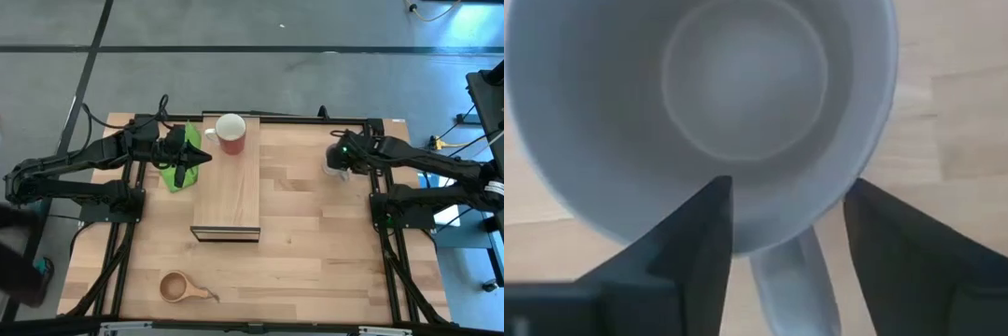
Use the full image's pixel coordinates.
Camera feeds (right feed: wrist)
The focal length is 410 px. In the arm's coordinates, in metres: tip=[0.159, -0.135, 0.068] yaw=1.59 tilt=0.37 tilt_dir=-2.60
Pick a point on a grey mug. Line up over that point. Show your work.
Grey mug: pixel (703, 77)
Spot straight below the gripper: (796, 197)
Offset right in the image ≈ -0.041 m
Offset up in the image ≈ 0.036 m
Image right, in the arm's axes = (cos(yaw), sin(yaw)) = (cos(1.59), sin(1.59)) = (-0.019, 1.000)
Image up, in the arm's axes = (-sin(yaw), cos(yaw)) = (-1.000, -0.019)
Move = offset right · image right + offset up · image up = -0.041 · (-0.019, 1.000) + 0.036 · (-1.000, -0.019) = (-0.035, -0.042) m
Target = tip + move = (0.159, -0.135) + (-0.035, -0.042) = (0.124, -0.177) m
Distance to move = √((-0.035)² + (-0.042)²) = 0.055 m
Lined up before the move (within 0.02 m)? 0.055 ≥ 0.02, so no
